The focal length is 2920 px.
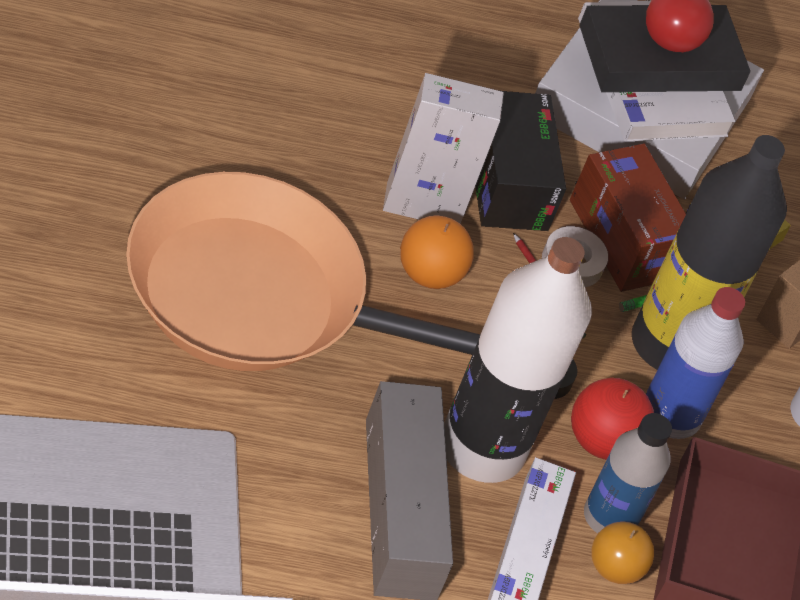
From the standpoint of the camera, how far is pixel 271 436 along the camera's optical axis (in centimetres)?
281.2

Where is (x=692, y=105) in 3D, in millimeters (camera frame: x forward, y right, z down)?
(3107, 311, -207)

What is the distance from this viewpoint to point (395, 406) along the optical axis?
278.3 cm

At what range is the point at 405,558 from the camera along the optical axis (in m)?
2.679

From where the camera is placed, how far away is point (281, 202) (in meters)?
2.957

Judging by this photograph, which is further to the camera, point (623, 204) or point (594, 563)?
point (623, 204)

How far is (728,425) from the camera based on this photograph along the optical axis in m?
2.949

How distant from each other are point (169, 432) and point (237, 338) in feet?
0.472

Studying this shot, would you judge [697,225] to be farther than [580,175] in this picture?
No

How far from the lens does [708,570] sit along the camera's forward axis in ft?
9.279

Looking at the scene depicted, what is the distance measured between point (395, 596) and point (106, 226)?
495 millimetres

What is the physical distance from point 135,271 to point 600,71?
0.567 m

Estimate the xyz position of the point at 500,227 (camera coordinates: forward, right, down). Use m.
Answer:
(3.040, 0.105, -0.076)

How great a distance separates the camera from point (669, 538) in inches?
110.92

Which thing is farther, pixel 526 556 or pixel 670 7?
pixel 670 7

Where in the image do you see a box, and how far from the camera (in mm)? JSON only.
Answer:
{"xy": [628, 212], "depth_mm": 2990}

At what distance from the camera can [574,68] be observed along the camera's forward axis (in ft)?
10.292

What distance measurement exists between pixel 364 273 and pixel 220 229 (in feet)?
0.524
